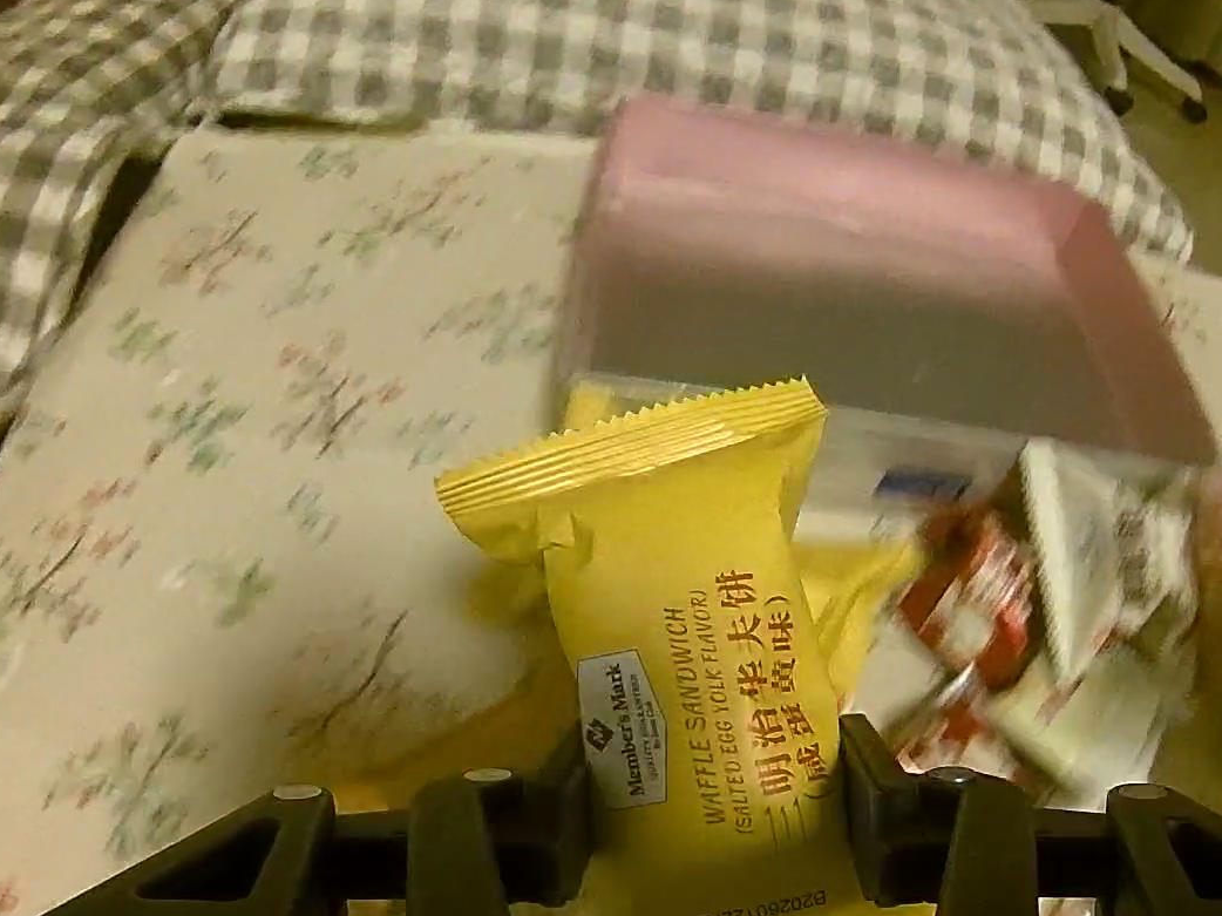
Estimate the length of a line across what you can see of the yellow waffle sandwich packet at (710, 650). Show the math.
Actual size: about 8.2 cm
Edge pixels: (617, 418), (815, 911)
Apparent size = sqrt((815 - 617)^2 + (911 - 418)^2) = 531 px
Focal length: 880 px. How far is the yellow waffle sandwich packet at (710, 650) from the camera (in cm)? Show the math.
Distance from the camera = focal length * actual size / apparent size = 880 * 8.2 / 531 = 13.6 cm
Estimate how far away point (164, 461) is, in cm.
25.9
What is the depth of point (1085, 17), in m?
1.553
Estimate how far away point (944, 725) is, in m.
0.238
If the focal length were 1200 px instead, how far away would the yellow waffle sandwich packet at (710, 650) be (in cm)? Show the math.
Distance from the camera = focal length * actual size / apparent size = 1200 * 8.2 / 531 = 18.5 cm
